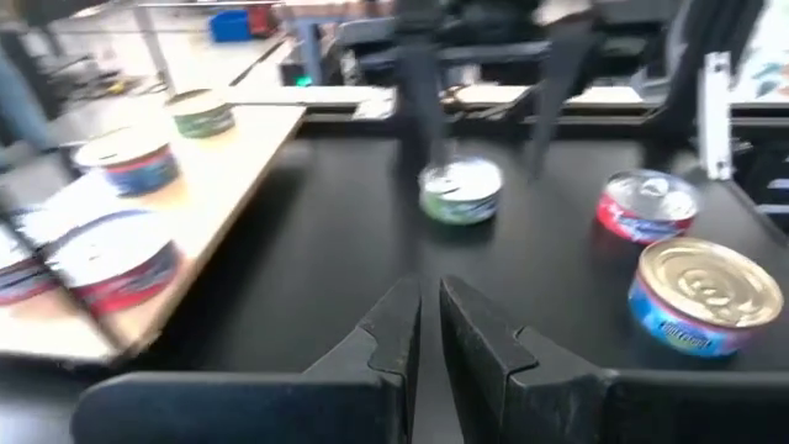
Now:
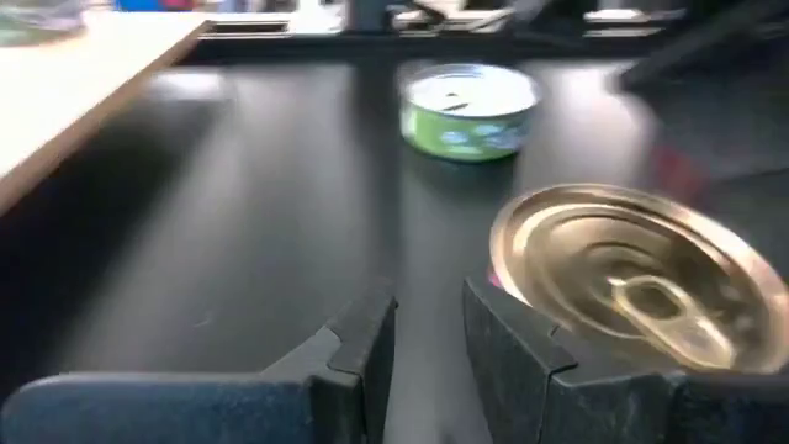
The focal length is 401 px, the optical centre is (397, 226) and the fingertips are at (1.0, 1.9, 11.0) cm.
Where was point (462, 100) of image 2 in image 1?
[456, 185]
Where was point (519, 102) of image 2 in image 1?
[488, 189]
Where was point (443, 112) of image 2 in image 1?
[439, 196]
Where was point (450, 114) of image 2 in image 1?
[442, 197]
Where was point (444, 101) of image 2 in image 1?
[444, 186]
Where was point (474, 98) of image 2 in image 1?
[463, 183]
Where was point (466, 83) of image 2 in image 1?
[460, 173]
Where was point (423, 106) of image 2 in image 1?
[429, 190]
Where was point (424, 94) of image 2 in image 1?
[433, 180]
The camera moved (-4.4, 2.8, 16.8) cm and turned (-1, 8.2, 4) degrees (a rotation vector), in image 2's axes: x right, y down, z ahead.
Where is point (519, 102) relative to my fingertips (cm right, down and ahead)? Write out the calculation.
In image 1: (488, 189)
Lens distortion: small
Corrected for the turn = (488, 189) rotated by (1, -8.2, -4) degrees = (426, 179)
Disparity in x = 426 - 519 = -93 px
Pixels from centre = 426 - 397 = 29 px
Depth = (focal length · move right - pixels from centre · move ahead) / disparity = (401 · (-4.4) - 29 · 16.8) / (-93) = (-1764.4 - 487.2) / (-93) = -2251.6 / (-93) = 24.2 cm
Right of the camera = (x - centre x) · depth / focal length = (519 - 397) · 24.2 / 401 = 7.4 cm
Down from the camera = (y - centre y) · depth / focal length = (102 - 226) · 24.2 / 401 = -7.5 cm
From the fingertips = (right, down, depth) - fingertips = (7.4, -7.5, 24.2) - (1.0, 1.9, 11.0) = (6.4, -9.4, 13.2) cm
Between the fingers? no
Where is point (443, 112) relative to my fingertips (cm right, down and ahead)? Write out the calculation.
In image 1: (439, 196)
Lens distortion: small
Corrected for the turn = (439, 196) rotated by (1, -8.2, -4) degrees = (379, 188)
Disparity in y = 188 - 112 = 76 px
Pixels from centre = 188 - 226 = -38 px
Depth = (focal length · move down - pixels from centre · move ahead) / disparity = (401 · 2.8 - (-38) · 16.8) / 76 = (1122.8 - (-638.4)) / 76 = 1761.2 / 76 = 23.2 cm
Right of the camera = (x - centre x) · depth / focal length = (443 - 397) · 23.2 / 401 = 2.7 cm
Down from the camera = (y - centre y) · depth / focal length = (112 - 226) · 23.2 / 401 = -6.6 cm
From the fingertips = (right, down, depth) - fingertips = (2.7, -6.6, 23.2) - (1.0, 1.9, 11.0) = (1.7, -8.5, 12.2) cm
Between the fingers? no
